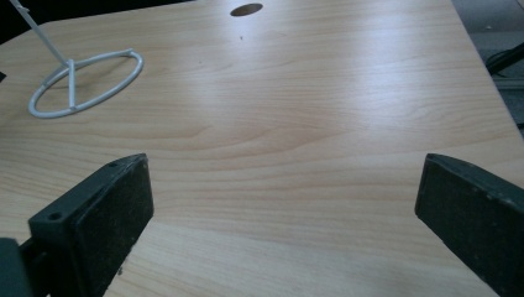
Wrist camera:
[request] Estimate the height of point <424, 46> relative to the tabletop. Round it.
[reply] 0 cm
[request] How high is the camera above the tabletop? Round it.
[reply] 13 cm
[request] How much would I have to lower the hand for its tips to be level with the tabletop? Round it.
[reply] 4 cm
